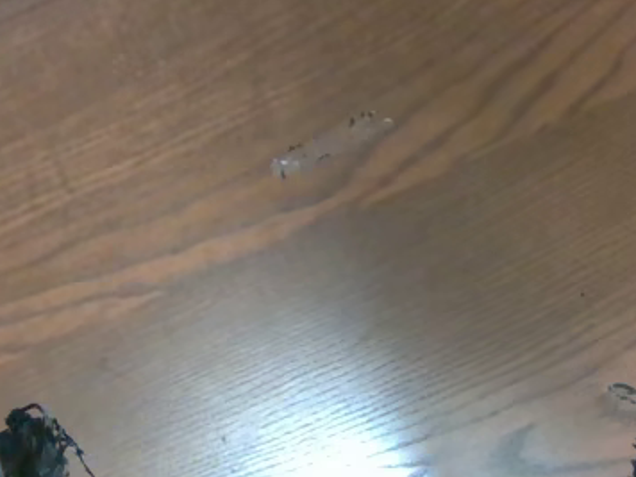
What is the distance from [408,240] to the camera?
1.234 ft

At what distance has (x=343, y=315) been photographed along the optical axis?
0.382 m

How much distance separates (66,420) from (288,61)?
28.1 centimetres

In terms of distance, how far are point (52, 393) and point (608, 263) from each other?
0.380 m

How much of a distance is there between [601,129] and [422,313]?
0.164 meters

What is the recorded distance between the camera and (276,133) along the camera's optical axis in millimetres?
374

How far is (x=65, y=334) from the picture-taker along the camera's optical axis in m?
0.389

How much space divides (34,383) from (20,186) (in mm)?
132

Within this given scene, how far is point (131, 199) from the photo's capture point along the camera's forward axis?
0.380 metres

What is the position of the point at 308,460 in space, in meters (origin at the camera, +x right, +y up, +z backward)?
(-0.006, -0.151, -0.390)

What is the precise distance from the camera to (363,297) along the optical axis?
380 mm

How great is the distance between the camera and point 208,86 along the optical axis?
373 millimetres

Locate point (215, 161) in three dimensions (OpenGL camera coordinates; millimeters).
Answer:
(-65, 49, -376)

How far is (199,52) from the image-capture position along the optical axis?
0.371m

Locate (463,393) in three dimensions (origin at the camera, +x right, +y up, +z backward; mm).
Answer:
(98, -104, -383)

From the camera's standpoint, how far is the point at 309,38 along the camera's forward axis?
36.8cm

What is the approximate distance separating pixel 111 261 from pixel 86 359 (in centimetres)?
6.9

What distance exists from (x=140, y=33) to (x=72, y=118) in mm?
70
